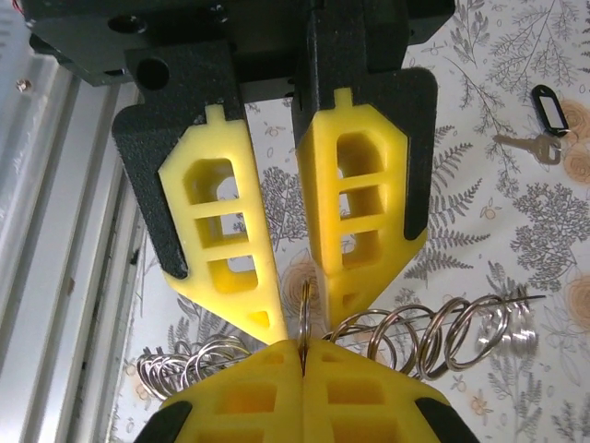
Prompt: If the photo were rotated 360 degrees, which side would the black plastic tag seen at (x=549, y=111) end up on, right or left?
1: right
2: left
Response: 1

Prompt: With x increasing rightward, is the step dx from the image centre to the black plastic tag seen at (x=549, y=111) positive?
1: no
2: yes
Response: 2

